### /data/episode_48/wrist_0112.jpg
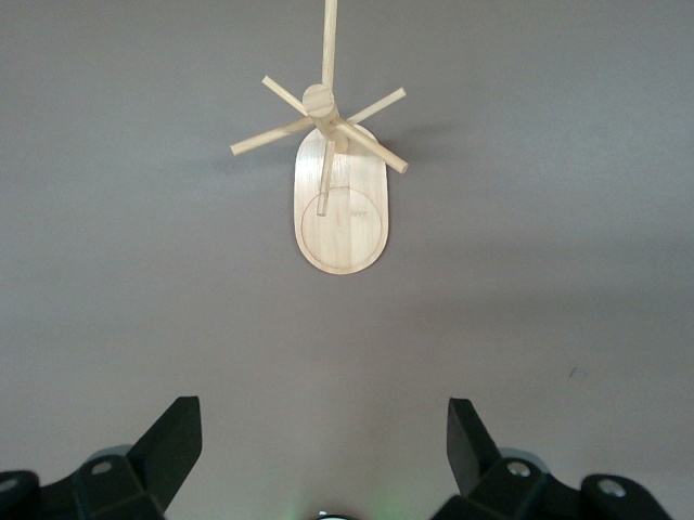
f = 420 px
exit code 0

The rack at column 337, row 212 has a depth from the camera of 0.612 meters.
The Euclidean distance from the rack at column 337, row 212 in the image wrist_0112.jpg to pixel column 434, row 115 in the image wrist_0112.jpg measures 0.195 meters.
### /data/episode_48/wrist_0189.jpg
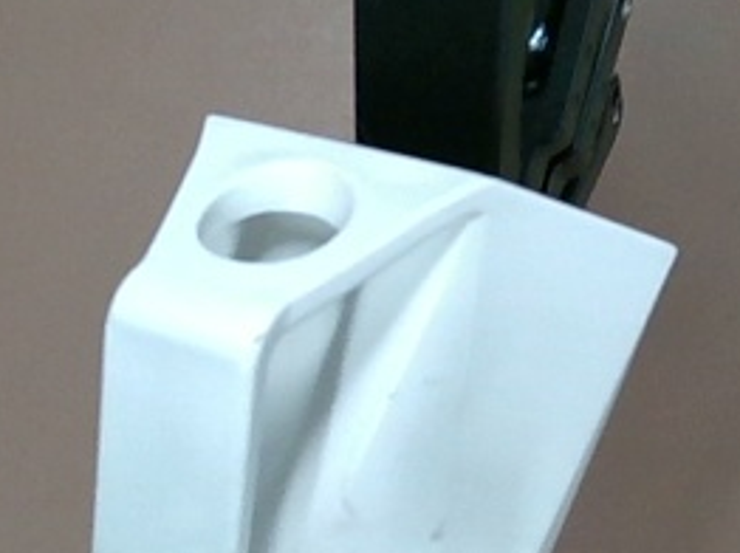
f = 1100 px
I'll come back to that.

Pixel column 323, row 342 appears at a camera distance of 0.173 meters.
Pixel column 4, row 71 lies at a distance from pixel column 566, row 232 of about 0.487 meters.
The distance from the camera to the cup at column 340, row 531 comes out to 0.188 meters.
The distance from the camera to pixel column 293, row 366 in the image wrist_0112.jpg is 0.663 meters.
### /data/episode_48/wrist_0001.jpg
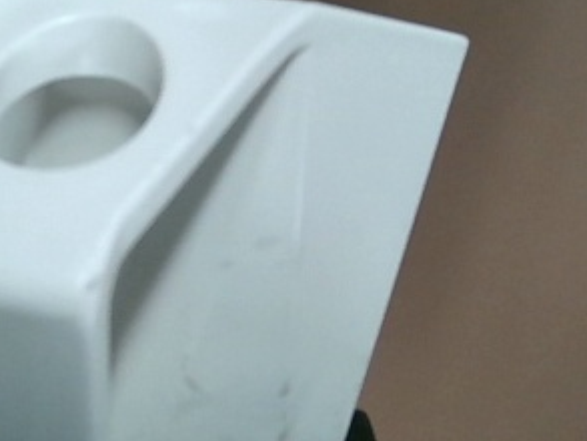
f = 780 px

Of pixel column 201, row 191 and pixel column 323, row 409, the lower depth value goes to pixel column 201, row 191.
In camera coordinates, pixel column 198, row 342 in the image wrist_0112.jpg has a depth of 0.660 meters.
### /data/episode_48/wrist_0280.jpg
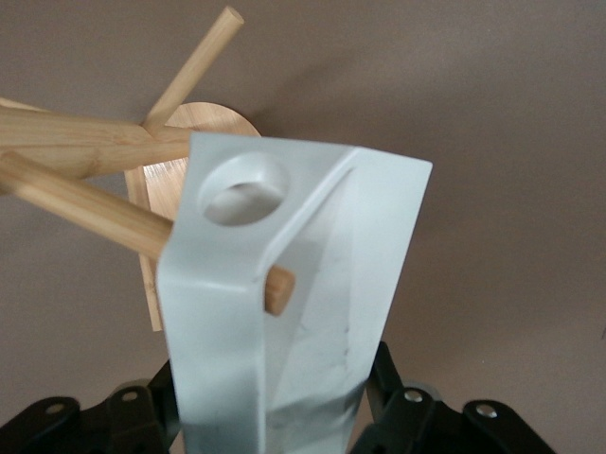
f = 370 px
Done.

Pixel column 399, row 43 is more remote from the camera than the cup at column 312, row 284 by 0.201 meters.
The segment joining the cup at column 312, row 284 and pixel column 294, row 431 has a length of 0.068 meters.
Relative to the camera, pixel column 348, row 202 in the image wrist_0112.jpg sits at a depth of 0.609 meters.
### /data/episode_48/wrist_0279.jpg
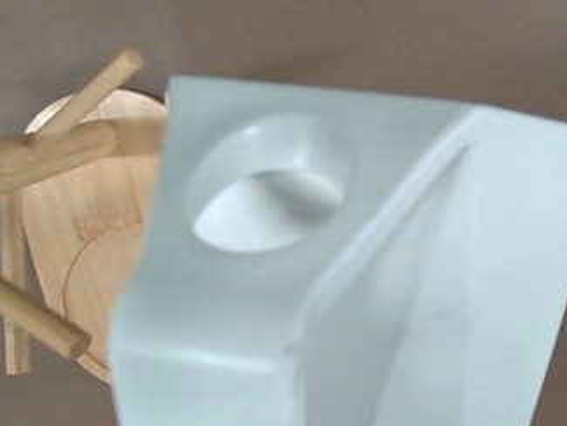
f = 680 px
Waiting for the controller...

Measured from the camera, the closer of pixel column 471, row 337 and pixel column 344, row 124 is pixel column 344, row 124.
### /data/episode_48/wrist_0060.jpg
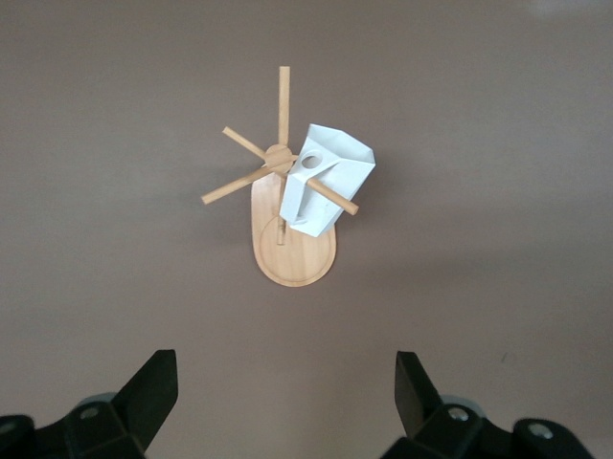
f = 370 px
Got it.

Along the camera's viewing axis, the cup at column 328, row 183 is 0.372 meters out.
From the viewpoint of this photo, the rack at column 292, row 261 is 0.624 meters away.
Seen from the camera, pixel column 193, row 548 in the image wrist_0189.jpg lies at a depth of 0.173 meters.
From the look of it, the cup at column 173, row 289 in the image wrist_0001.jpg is 0.121 meters from the camera.
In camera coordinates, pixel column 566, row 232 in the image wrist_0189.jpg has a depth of 0.190 meters.
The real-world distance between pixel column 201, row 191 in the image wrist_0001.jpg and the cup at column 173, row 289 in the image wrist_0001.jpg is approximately 0.018 meters.
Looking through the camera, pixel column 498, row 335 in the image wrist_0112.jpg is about 0.646 meters away.
